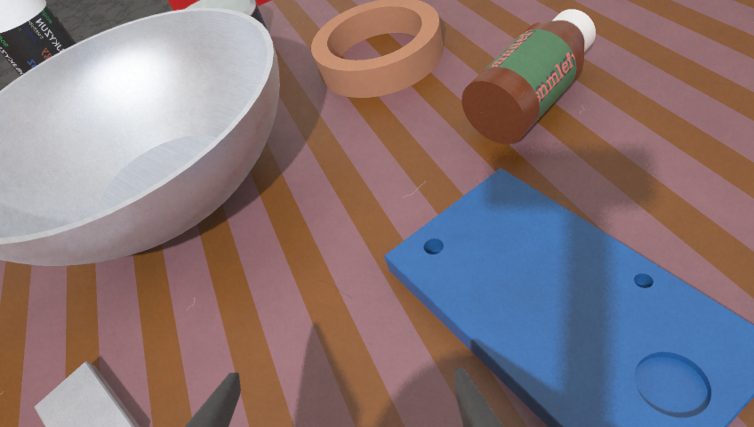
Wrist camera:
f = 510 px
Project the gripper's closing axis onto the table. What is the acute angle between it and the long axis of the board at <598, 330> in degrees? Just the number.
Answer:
55
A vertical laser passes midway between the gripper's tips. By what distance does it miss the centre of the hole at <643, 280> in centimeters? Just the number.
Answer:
13.1
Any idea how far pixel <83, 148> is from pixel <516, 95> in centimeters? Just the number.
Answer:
31.5
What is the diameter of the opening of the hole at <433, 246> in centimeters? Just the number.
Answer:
1.0
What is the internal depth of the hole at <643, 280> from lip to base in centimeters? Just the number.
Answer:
0.7
